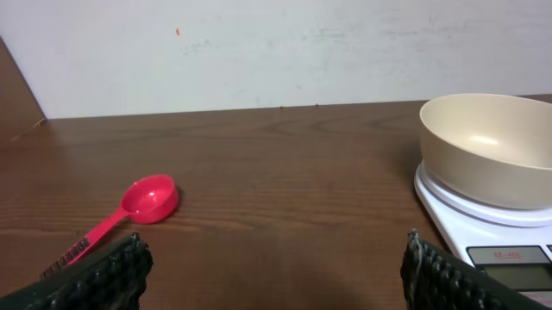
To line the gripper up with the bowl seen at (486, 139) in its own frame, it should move 266 millimeters to the right and 65 millimeters down.
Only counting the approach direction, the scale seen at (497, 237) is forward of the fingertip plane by 133 millimeters.
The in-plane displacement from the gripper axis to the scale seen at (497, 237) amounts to 210 millimeters to the right and 114 millimeters down.
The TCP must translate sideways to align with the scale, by 210 millimeters to the right.
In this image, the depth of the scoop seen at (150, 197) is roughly 356 millimeters.
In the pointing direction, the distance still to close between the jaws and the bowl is 258 millimeters.
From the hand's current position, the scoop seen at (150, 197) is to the left.
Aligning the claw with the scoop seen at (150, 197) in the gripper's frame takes 162 millimeters to the left and 133 millimeters down.
